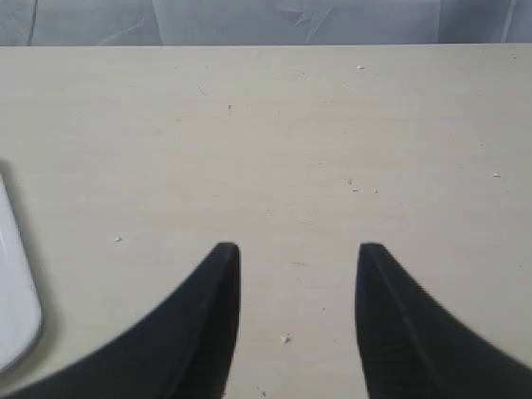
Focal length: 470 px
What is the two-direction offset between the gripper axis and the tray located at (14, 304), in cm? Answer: It's 18.6 cm left and 13.0 cm down.
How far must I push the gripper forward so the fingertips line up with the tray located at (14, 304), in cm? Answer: Around 15.5 cm to go.
